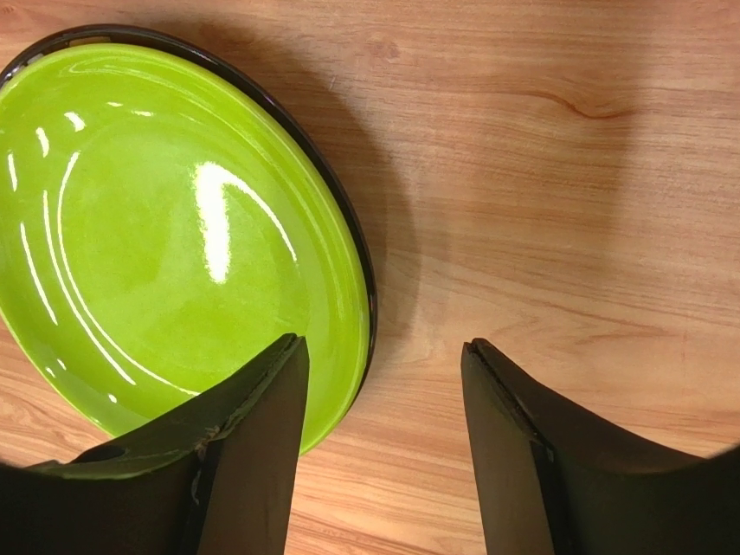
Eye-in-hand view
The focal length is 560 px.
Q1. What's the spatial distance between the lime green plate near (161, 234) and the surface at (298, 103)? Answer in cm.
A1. about 7.0cm

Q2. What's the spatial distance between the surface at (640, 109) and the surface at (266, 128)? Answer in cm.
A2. about 9.8cm

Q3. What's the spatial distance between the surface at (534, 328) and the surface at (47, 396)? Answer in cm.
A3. about 23.3cm

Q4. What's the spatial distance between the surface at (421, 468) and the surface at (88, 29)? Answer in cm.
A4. about 18.4cm

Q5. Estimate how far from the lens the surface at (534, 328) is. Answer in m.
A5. about 0.176m

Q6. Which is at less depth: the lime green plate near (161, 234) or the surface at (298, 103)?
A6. the surface at (298, 103)

